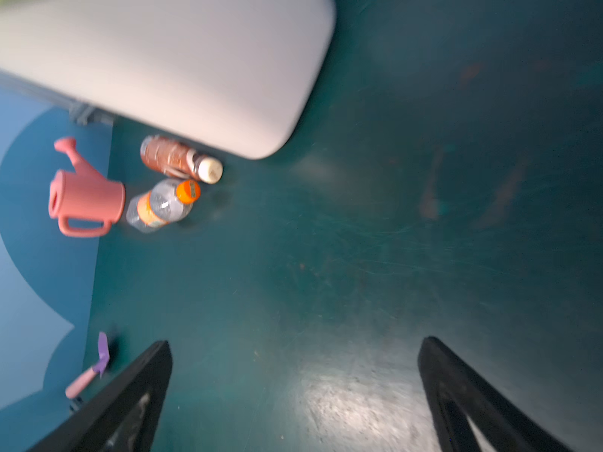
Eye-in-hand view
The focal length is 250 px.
The camera sees the white cap at pixel [210, 170] at a depth of 353 millimetres.
Measured from the camera, the bin at pixel [159, 58] is 159 millimetres away.
The purple shovel at pixel [97, 367] is at a depth of 512 millimetres.
The distance from the camera to the pink watering can at pixel [85, 203] is 514 millimetres.
Between the purple shovel at pixel [97, 367] and the bin at pixel [159, 58], the distance is 605 millimetres.
Between the white cap at pixel [210, 170] and the pink watering can at pixel [85, 203], the distance is 370 millimetres.
In this image, the depth of point [68, 151] is roughly 525 millimetres.
Along the camera's viewing axis, point [432, 278] is 208 millimetres out.
